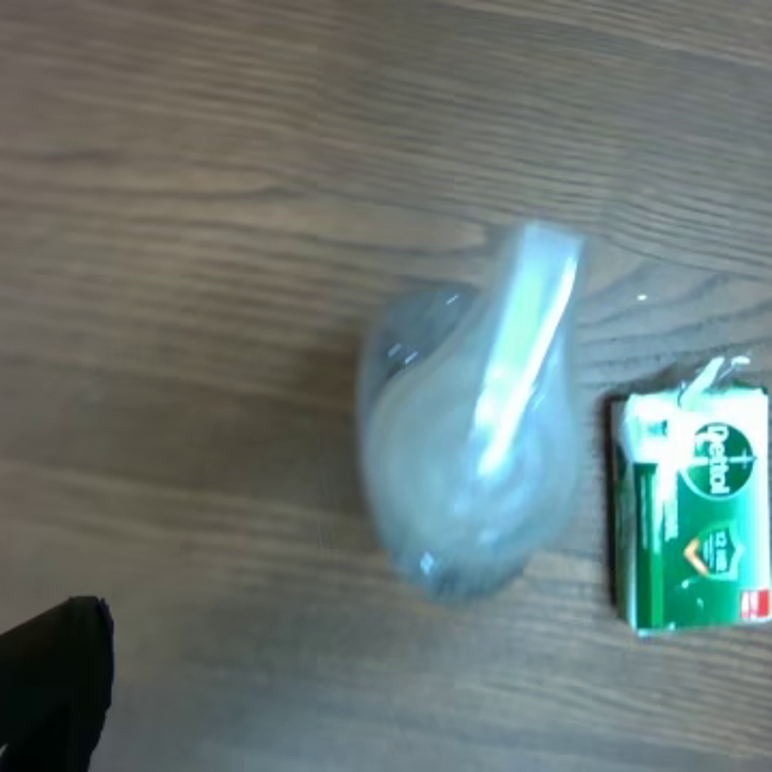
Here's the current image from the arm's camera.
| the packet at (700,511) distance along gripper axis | 13.7 centimetres. |
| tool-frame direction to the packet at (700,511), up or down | Down. |
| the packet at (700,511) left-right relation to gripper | Right. |
